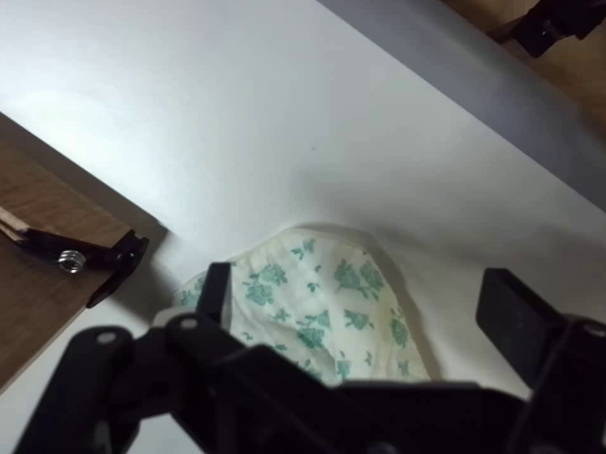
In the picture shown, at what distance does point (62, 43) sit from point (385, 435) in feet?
0.791

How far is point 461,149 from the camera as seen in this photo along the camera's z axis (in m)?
0.234

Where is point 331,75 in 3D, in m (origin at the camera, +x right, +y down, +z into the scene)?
(0.014, -0.074, 0.228)

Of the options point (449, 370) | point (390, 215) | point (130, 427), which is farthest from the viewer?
point (449, 370)

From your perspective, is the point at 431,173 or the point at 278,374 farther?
the point at 431,173

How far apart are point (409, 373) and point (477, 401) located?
0.481ft

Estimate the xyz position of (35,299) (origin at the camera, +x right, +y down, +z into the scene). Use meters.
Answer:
(-0.116, 0.032, 0.193)

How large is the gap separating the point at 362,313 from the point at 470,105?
0.368 ft

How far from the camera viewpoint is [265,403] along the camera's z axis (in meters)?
0.082

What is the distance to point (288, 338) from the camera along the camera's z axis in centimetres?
25.2

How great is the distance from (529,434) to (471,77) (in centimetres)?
18.7

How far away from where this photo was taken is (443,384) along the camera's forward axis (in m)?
0.100

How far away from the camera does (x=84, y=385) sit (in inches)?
3.47

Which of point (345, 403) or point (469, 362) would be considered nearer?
point (345, 403)

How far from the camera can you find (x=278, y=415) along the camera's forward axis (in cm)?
8.0

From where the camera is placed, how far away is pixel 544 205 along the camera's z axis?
23.9 cm

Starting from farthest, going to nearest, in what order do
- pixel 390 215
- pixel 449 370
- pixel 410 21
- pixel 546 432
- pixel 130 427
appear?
pixel 449 370 → pixel 390 215 → pixel 410 21 → pixel 130 427 → pixel 546 432

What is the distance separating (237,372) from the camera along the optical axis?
0.291ft

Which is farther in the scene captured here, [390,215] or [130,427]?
[390,215]

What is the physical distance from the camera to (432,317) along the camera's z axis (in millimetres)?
256

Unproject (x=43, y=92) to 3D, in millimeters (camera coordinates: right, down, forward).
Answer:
(-136, -71, 234)

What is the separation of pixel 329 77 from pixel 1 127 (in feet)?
0.574

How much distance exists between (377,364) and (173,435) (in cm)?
14.1
